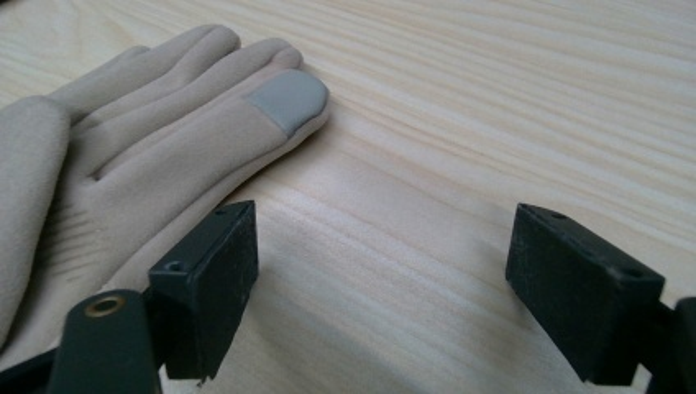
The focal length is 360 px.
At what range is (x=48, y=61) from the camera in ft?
0.492

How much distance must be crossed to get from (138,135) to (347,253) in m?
0.079

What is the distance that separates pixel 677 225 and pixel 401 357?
3.85 inches

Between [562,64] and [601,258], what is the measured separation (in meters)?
0.117

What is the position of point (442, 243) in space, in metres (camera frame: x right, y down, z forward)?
(0.029, 0.015, 0.111)

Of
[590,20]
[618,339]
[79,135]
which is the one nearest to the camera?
[618,339]

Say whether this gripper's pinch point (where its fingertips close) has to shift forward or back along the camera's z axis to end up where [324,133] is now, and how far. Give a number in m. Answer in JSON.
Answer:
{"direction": "forward", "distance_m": 0.019}

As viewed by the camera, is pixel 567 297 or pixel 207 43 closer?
pixel 567 297

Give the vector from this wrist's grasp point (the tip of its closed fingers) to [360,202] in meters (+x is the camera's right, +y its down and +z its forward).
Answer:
(-0.005, -0.005, 0.005)

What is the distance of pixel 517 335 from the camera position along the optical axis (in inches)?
3.84

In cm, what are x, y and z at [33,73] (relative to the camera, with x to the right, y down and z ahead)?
(-13.0, -5.1, 14.7)

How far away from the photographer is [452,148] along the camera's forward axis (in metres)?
0.128

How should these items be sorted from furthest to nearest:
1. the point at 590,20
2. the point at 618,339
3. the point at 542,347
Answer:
1. the point at 590,20
2. the point at 542,347
3. the point at 618,339

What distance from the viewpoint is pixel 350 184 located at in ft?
0.397

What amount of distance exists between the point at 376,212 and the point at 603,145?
8.7cm

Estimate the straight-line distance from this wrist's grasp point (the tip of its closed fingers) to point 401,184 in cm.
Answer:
1.6

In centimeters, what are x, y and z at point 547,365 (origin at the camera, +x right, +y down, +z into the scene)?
(5.3, 4.5, 9.4)

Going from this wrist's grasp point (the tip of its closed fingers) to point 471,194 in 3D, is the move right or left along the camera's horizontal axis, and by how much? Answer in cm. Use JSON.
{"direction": "right", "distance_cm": 3.3}

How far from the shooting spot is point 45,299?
0.100 metres

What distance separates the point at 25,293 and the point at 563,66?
20.4 centimetres

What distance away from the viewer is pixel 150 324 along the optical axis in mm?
57

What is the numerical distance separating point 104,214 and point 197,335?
0.068m

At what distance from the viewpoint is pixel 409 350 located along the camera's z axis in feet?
0.315

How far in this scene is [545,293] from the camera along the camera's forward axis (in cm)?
7.5

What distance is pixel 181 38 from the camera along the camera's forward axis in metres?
0.137

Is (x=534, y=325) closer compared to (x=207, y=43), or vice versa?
(x=534, y=325)
